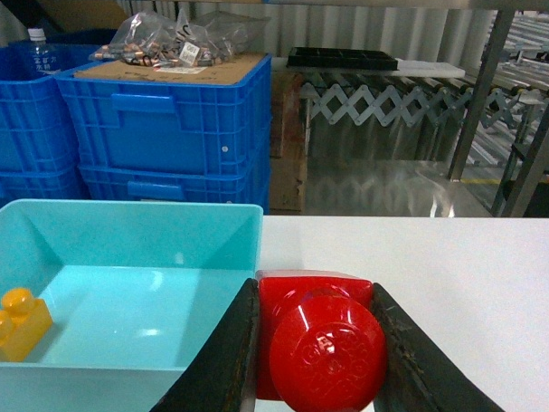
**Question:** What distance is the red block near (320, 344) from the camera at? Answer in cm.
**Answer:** 7.3 cm

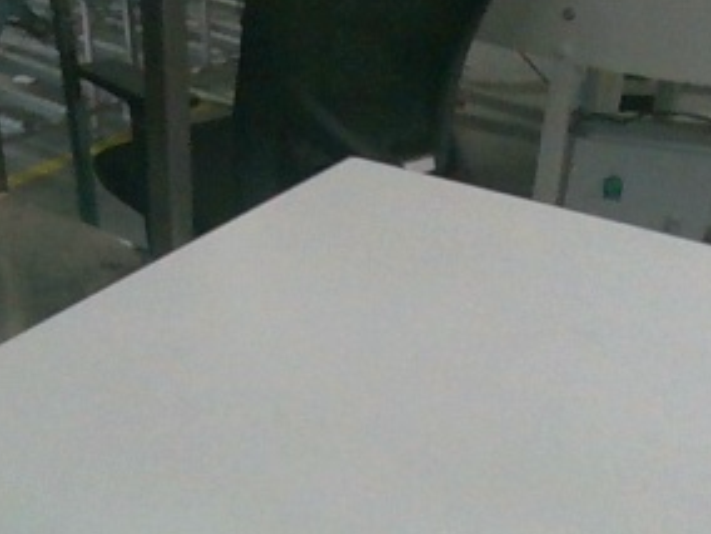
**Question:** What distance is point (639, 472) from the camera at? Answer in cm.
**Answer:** 53.0 cm

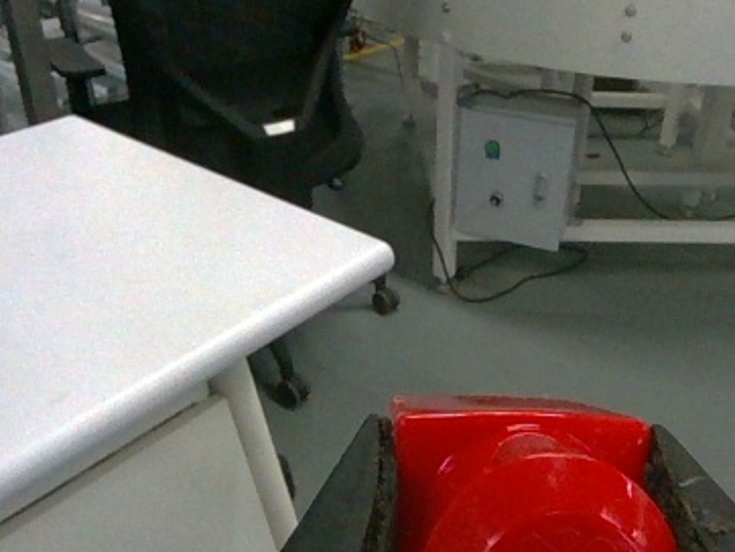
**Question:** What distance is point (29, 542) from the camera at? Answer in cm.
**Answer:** 63.3 cm

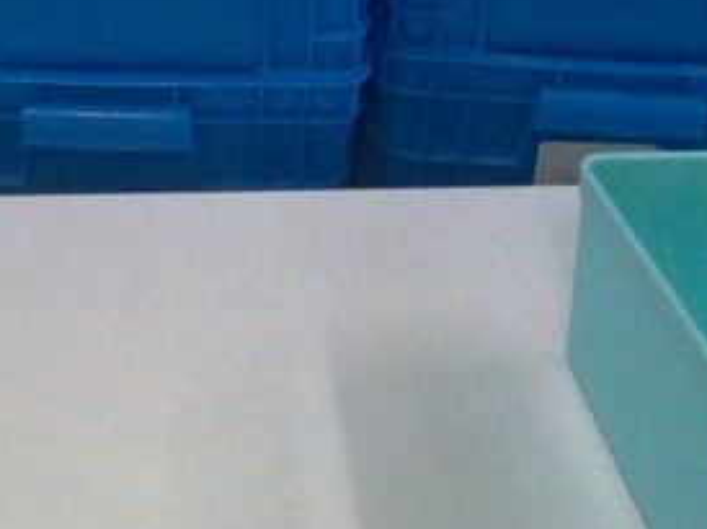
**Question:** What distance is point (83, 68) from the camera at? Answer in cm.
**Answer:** 59.6 cm

